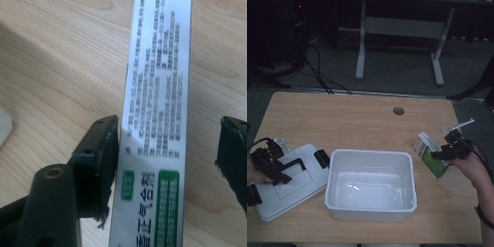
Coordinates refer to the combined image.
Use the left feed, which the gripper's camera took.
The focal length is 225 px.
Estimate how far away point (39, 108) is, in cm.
19.4
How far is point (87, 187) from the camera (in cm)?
7.2
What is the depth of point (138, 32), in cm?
10.1
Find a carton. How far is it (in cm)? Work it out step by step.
Pixel: (155, 118)
Edge pixels: (119, 122), (186, 124)
Apparent size = sqrt((186 - 119)^2 + (124 - 122)^2) = 67 px
Physical size ≈ 2.8 cm
Depth = focal length * physical size / apparent size = 225 * 2.8 / 67 = 9.4 cm
